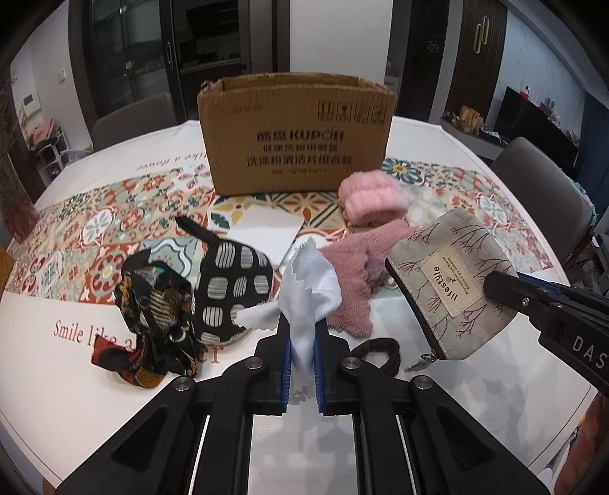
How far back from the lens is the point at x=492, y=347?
That's 18.2cm.
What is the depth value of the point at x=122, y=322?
Its depth is about 19.5cm.
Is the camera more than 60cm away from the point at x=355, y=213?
No
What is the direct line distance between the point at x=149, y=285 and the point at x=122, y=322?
Roughly 9.9cm in a straight line.
